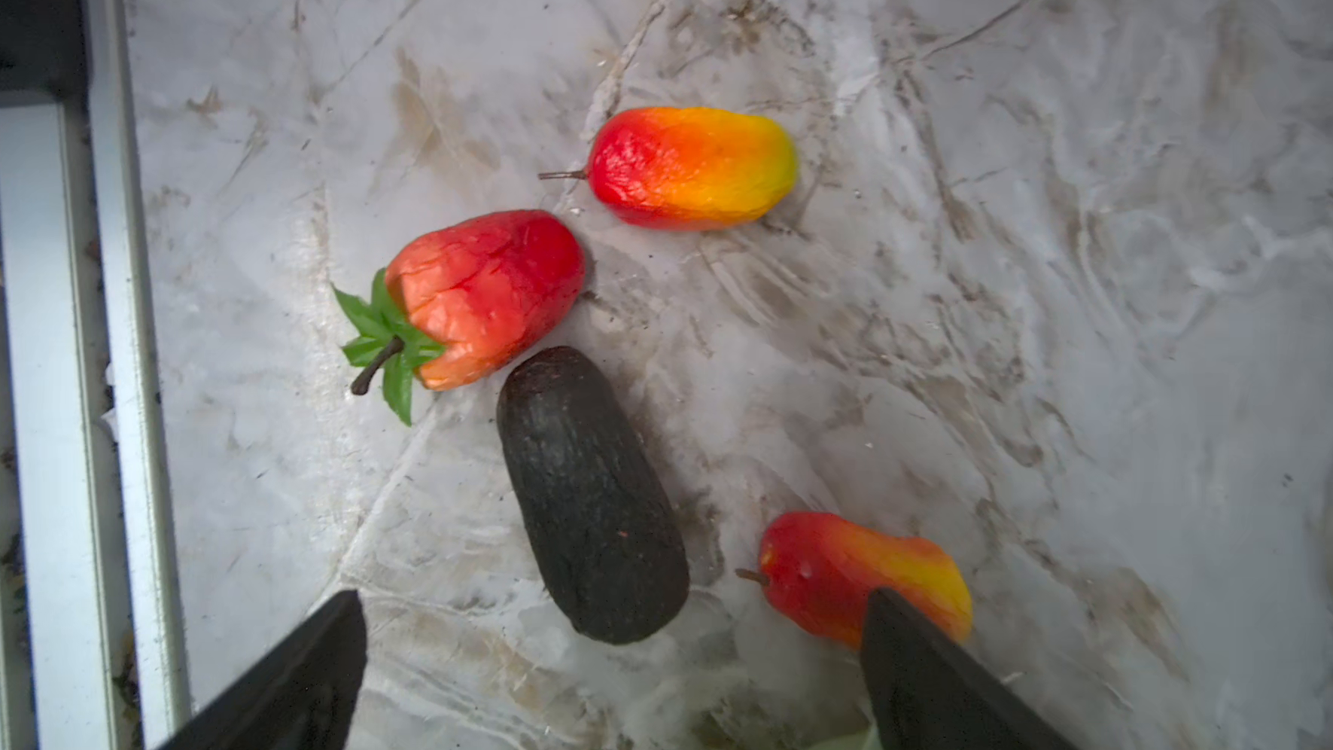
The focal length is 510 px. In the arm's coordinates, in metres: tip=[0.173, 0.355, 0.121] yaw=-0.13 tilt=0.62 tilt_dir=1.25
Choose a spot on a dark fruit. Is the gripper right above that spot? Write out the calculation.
Dark fruit: pixel (591, 498)
Going straight down, the gripper lands at: (584, 536)
Error right in the picture ≈ 0.002 m
Error up in the picture ≈ 0.010 m
Picture right, in the arm's axes = (cos(yaw), sin(yaw)) = (cos(-0.13), sin(-0.13)) = (0.992, -0.130)
Picture up, in the arm's axes = (-sin(yaw), cos(yaw)) = (0.130, 0.992)
Move = error right × picture right + error up × picture up = 0.002 × (0.992, -0.130) + 0.010 × (0.130, 0.992) = (0.003, 0.010) m
Target = tip + move = (0.173, 0.355) + (0.003, 0.010) = (0.176, 0.365) m
Distance to move = √(0.003² + 0.010²) = 0.010 m
Lined up (within 0.02 m)? 0.010 < 0.02, so yes
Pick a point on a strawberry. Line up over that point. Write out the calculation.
Strawberry: pixel (485, 295)
Going straight down, the gripper lands at: (584, 536)
Error right in the picture ≈ -0.031 m
Error up in the picture ≈ 0.068 m
Picture right, in the arm's axes = (cos(yaw), sin(yaw)) = (cos(-0.13), sin(-0.13)) = (0.992, -0.130)
Picture up, in the arm's axes = (-sin(yaw), cos(yaw)) = (0.130, 0.992)
Move = error right × picture right + error up × picture up = -0.031 × (0.992, -0.130) + 0.068 × (0.130, 0.992) = (-0.022, 0.071) m
Target = tip + move = (0.173, 0.355) + (-0.022, 0.071) = (0.151, 0.426) m
Distance to move = √((-0.022)² + 0.071²) = 0.074 m
Lined up before moving (within 0.02 m)? 0.074 ≥ 0.02, so no
